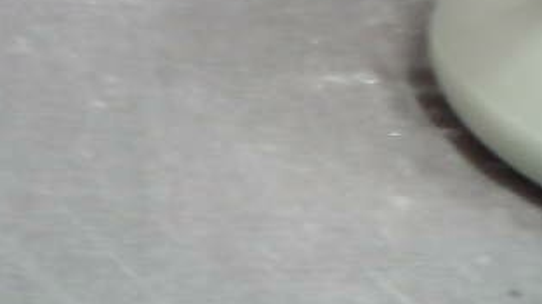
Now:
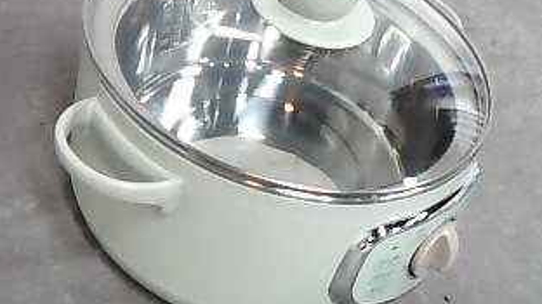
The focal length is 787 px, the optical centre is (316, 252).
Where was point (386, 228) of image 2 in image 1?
out of view
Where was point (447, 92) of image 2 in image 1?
out of view
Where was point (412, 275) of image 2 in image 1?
out of view
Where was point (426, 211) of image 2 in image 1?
out of view
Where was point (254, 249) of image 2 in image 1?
out of view
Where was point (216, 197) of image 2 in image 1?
out of view
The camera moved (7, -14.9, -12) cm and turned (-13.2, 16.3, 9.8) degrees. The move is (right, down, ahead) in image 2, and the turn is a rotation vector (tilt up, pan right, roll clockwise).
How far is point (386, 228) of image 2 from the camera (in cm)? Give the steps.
In image 1: out of view, so can't triangulate
Depth ≈ 40.2 cm
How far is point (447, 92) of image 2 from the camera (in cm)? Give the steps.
In image 1: out of view, so can't triangulate
Depth ≈ 49.2 cm
